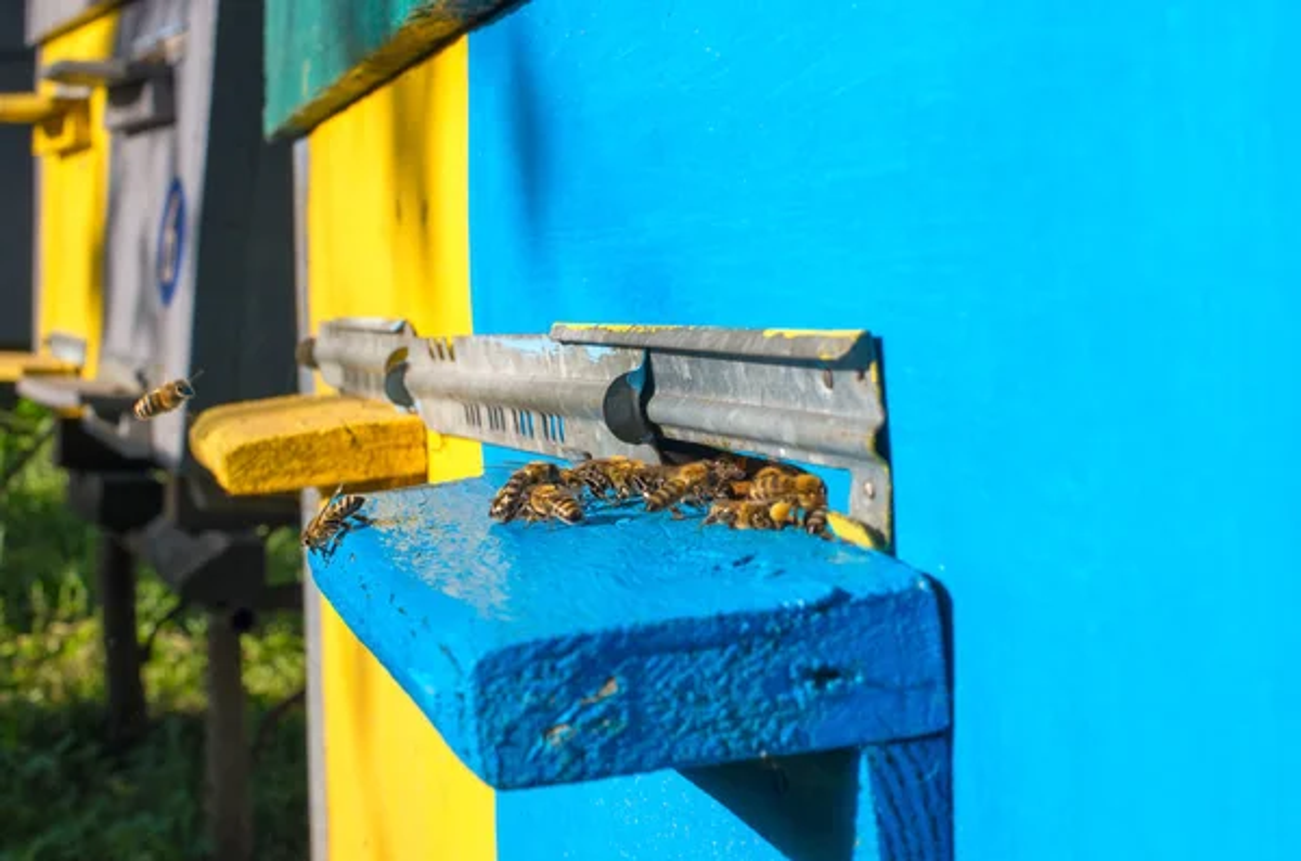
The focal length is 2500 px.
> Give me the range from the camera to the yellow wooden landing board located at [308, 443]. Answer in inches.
Looks like 25.0in.
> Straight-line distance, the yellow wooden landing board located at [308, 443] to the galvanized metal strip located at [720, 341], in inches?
Straight line: 8.8in.
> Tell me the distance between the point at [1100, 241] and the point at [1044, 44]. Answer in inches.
My estimate is 1.2in.
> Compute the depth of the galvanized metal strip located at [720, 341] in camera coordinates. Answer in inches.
It's 17.1in away.
